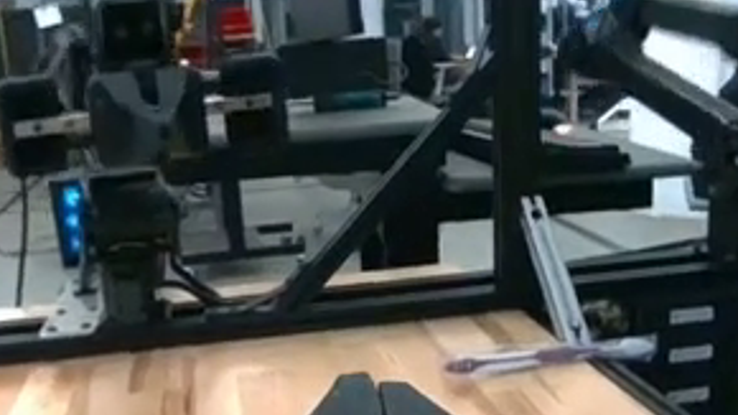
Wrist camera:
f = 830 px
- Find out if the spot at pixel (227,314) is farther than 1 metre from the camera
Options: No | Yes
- No
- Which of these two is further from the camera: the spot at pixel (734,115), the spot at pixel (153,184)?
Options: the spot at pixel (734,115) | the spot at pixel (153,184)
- the spot at pixel (734,115)
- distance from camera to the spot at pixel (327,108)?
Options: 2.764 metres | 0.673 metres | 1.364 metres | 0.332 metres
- 1.364 metres
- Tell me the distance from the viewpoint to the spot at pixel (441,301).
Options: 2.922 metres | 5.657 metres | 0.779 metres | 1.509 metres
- 0.779 metres
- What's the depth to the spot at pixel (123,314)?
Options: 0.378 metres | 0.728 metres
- 0.728 metres
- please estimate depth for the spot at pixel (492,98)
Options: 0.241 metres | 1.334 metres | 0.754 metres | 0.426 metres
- 0.754 metres
